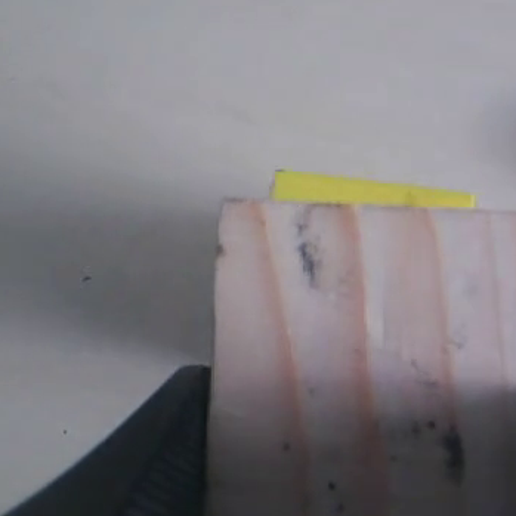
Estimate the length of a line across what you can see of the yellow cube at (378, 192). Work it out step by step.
Physical span ≈ 5.9 cm
Edges: (273, 184), (475, 201)
Span in the image = √((475 - 273)² + (201 - 184)²) = 203 px
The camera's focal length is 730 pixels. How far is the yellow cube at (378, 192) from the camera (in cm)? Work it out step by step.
Distance = focal length × physical span / span in the image = 730 × 5.9 / 203 = 21.2 cm
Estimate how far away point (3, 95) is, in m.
0.371
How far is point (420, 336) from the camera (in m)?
0.103
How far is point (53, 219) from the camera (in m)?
0.360
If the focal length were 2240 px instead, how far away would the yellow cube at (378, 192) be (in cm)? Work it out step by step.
Distance = focal length × physical span / span in the image = 2240 × 5.9 / 203 = 65.1 cm
